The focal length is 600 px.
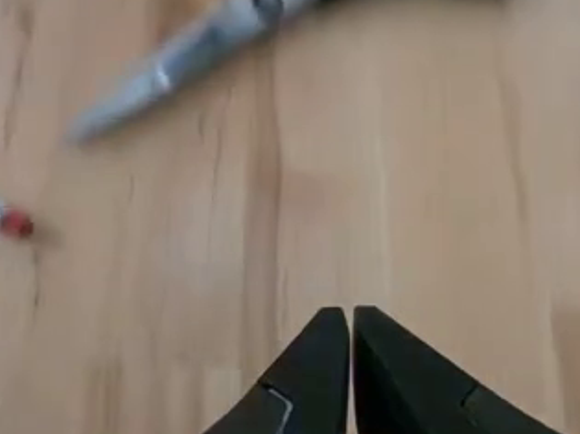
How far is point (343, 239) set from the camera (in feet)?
0.543

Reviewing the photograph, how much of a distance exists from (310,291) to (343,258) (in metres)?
0.013

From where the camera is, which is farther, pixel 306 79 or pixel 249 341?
pixel 306 79

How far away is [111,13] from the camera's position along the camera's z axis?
18.4cm

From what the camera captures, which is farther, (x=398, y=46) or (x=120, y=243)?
(x=398, y=46)

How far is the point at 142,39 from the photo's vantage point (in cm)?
18.3

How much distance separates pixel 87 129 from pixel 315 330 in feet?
0.346

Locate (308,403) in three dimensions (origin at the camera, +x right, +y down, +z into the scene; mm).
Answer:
(2, 21, 68)

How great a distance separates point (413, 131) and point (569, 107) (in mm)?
57

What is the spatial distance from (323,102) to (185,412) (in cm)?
9.8

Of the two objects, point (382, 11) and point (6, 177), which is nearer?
point (6, 177)

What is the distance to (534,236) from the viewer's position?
6.86 inches

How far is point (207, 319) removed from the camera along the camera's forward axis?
152 mm

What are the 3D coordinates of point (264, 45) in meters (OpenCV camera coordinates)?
(-0.008, -0.054, 0.188)

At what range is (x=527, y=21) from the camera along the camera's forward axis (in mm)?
209

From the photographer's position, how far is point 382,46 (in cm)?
19.4

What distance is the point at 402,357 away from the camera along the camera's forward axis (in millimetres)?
81

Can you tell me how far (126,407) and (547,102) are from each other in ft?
0.522

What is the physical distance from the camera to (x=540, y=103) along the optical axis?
194 mm

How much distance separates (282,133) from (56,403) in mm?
94

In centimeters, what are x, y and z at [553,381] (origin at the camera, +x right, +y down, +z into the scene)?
(7.1, 4.5, 15.8)
